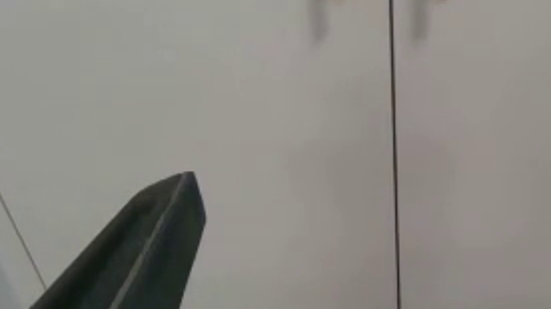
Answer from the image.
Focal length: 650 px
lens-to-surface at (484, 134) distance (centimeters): 57.2
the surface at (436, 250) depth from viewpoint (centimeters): 65.4
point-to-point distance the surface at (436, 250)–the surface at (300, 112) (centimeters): 20.6
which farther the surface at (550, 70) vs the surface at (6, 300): surface at (6, 300)
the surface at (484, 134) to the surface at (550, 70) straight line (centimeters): 8.1
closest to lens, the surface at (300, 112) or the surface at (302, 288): surface at (300, 112)
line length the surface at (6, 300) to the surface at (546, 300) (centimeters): 60.4
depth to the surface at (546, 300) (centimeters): 66.7
